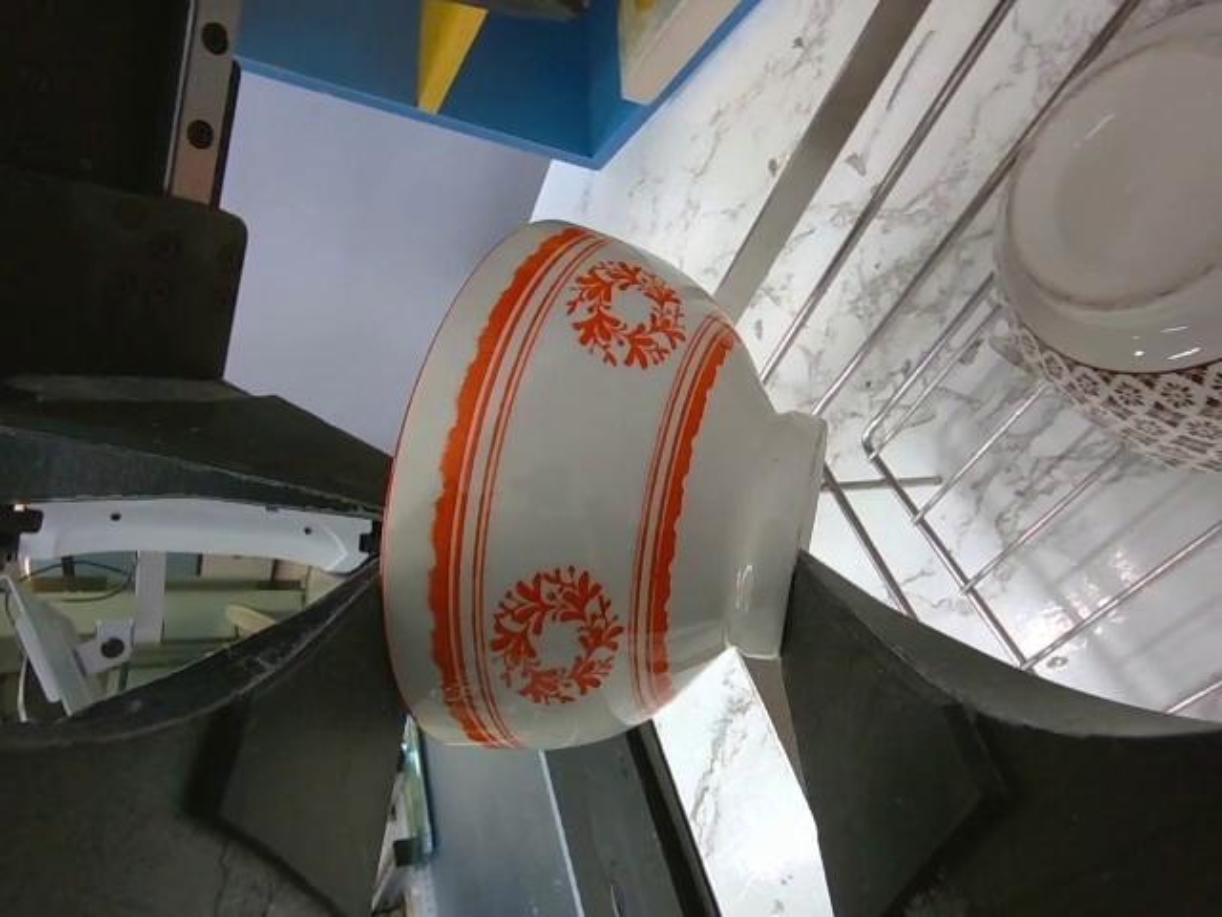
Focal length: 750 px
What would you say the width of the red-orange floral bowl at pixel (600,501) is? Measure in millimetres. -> 68 mm.
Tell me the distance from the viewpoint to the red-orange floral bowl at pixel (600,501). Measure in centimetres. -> 11.4 cm.
